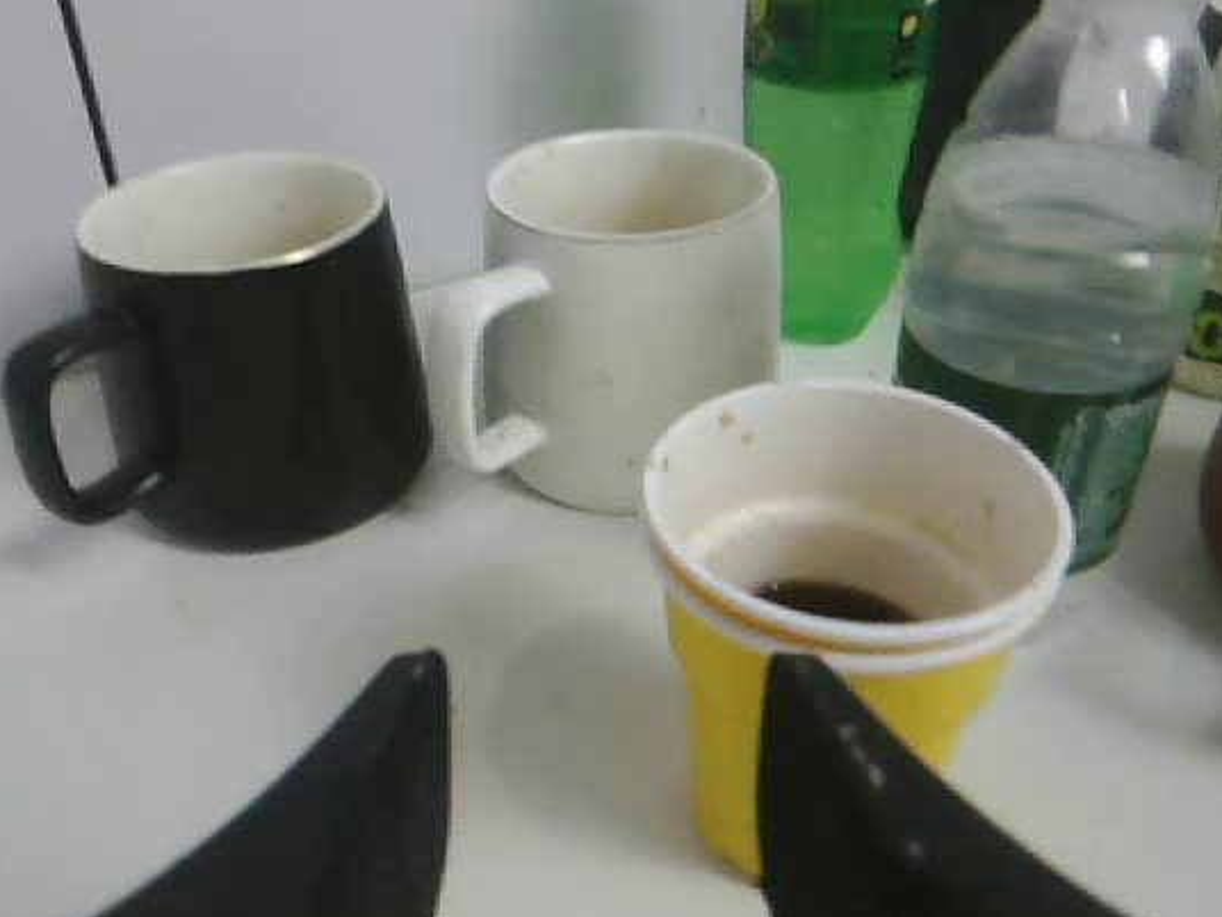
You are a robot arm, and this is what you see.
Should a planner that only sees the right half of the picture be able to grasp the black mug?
No

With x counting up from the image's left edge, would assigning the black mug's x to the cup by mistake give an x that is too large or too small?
Too small

